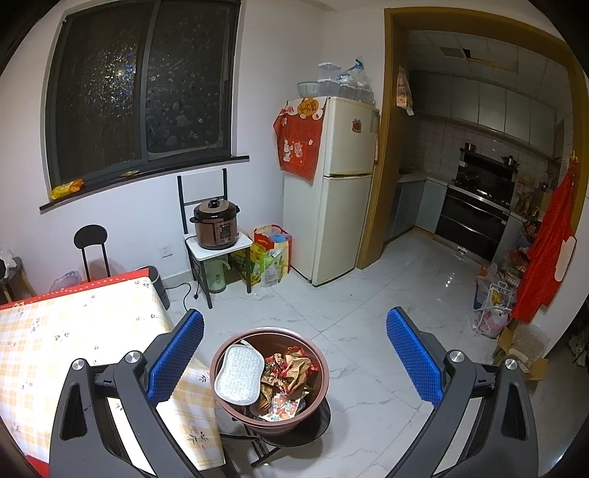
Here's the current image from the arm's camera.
How much is the distance from the crumpled glossy wrappers at 290,371 to the spot at pixel 112,294?
0.58 metres
Find the distance between the spot at pixel 209,130 and the camera.
1.46 metres
Which is the more distant of the crumpled glossy wrappers at 290,371 and the cream fridge at 338,191?
the cream fridge
Figure out whether the spot at pixel 365,181 or the round brown plastic bin at 270,379 is nearer the camera.
the round brown plastic bin at 270,379
How far off is the cream fridge at 338,191 from the round brown plastic bin at 270,379?
1.22 metres
What distance is the spot at pixel 175,231 from the camera at?
1.48 metres
